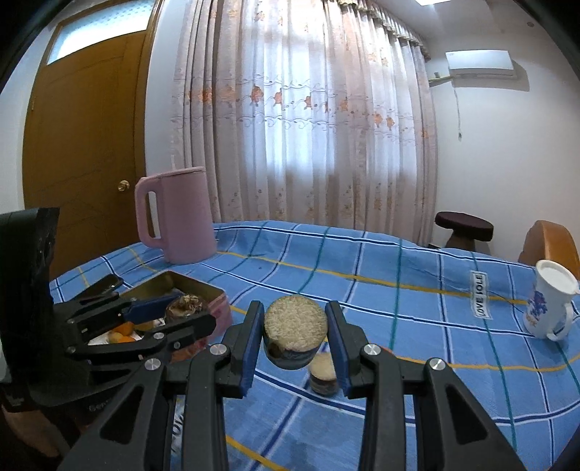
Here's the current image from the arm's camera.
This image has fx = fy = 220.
Measured from the camera, the point at <387, 283> is 35.3 cm away.
The point at <352, 237> appears at a camera distance of 42.6 cm.
Relative to the camera, the point at <396, 120> sits at a depth of 153.4 cm.
The distance between the lens and the point at <227, 159> is 102.8 cm.
